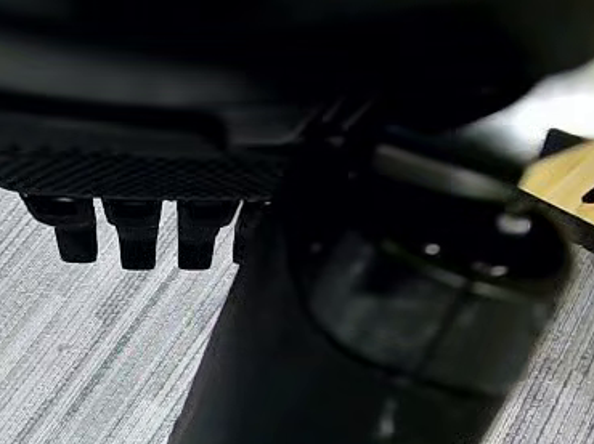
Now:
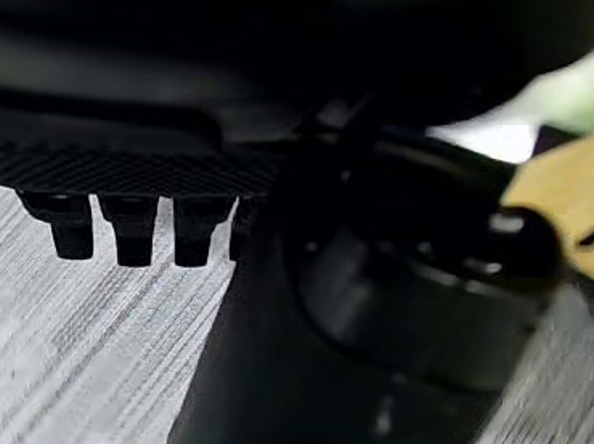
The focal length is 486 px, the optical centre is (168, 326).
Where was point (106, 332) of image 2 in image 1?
[150, 304]
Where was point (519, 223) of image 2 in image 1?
on the gripper
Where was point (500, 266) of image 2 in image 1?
on the gripper
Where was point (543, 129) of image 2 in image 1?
on the gripper
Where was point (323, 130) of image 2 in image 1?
on the gripper
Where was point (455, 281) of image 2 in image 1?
on the gripper
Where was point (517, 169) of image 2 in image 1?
on the gripper
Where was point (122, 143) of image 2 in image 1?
on the gripper
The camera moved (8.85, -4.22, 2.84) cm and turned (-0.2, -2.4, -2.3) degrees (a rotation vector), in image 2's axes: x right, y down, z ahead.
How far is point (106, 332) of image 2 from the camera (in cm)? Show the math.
Match in image 1: (150, 304)
Lens distortion: small
Corrected for the turn = (150, 304) rotated by (0.2, 2.4, 2.3) degrees = (171, 302)
Disparity in x = 171 - 106 = 65 px
Pixels from centre = 171 - 168 = 3 px
Depth = (focal length · move right - pixels from centre · move ahead) / disparity = (486 · 8.85 - 3 · 2.84) / 65 = (4301.1 - 8.52) / 65 = 4292.58 / 65 = 66.0 cm
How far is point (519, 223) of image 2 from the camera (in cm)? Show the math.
Match in image 1: it moves with the camera, so can't triangulate
Estimated depth ≈ 5.3 cm
